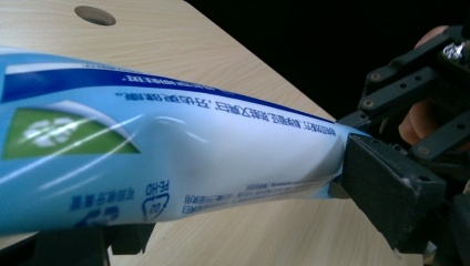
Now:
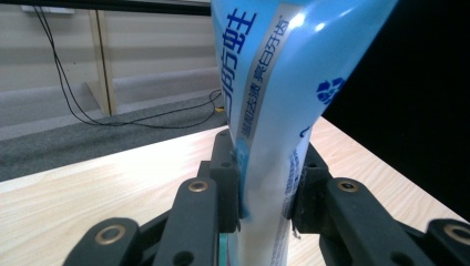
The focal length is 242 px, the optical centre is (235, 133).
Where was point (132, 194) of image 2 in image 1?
out of view
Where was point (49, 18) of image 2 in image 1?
out of view
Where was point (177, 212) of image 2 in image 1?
on the gripper
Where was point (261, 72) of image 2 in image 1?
moved
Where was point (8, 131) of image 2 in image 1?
out of view
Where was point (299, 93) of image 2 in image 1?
moved
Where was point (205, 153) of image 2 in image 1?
out of view
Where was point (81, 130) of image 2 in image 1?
out of view
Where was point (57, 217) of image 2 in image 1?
out of view
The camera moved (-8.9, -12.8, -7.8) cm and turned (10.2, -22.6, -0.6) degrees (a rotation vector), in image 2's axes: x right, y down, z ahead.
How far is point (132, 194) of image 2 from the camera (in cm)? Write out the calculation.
Same point in image 1: out of view, so can't triangulate
Depth by eye ≈ 34.2 cm
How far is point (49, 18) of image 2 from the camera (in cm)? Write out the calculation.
Same point in image 1: out of view, so can't triangulate
Depth by eye ≈ 98.8 cm
